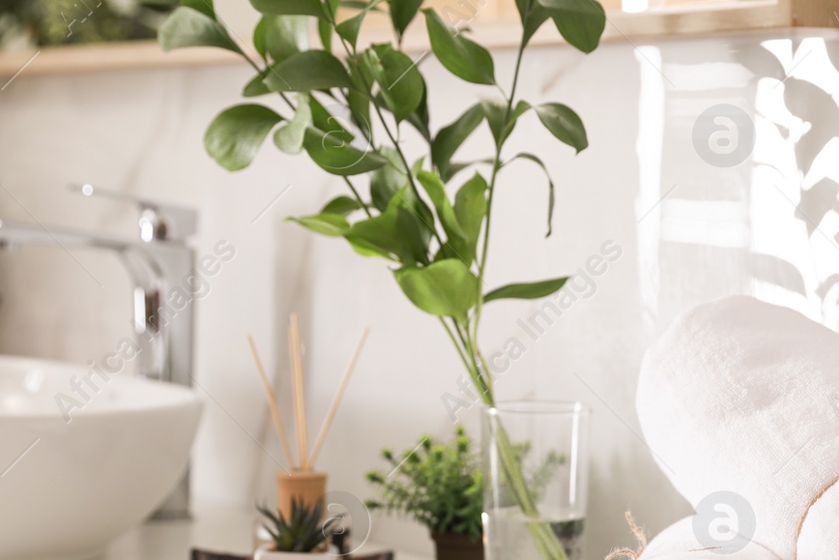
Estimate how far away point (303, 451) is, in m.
1.239
